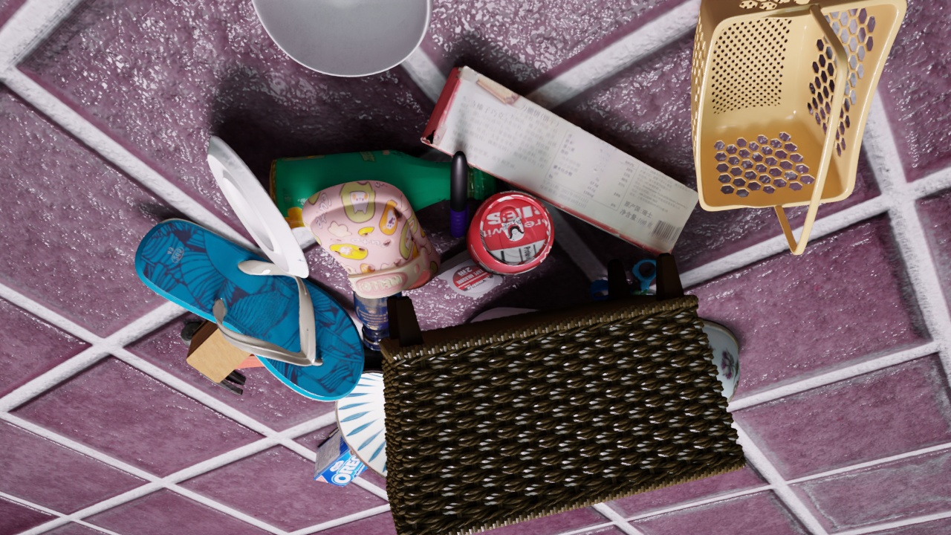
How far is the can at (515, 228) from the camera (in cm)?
65.8
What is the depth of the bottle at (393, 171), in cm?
65.6
